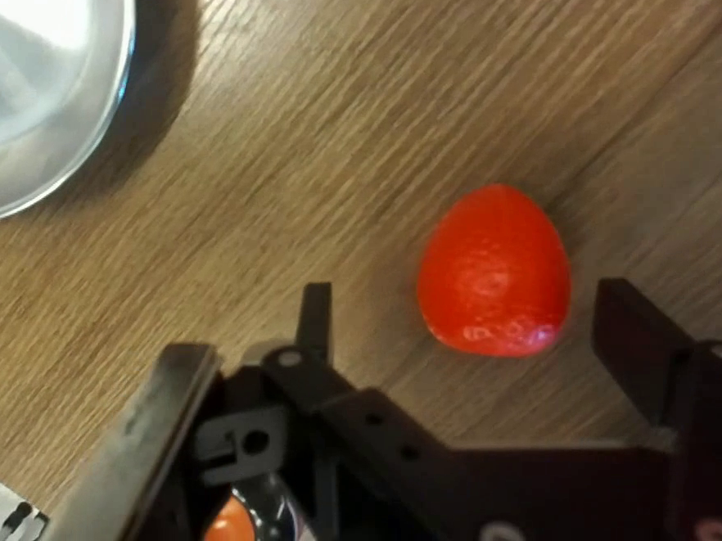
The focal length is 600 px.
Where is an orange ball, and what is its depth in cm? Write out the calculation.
Location: (495, 271)
Opposite edges: (484, 354), (508, 186)
Size in pixels = √((508 - 484)² + (354 - 186)²) = 170 px
Real size ≈ 4.8 cm
Depth = focal length · real size / size in pixels = 600 · 4.8 / 170 = 16.9 cm
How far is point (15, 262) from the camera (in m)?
0.207
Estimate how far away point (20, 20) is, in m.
0.180
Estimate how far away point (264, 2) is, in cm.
17.1
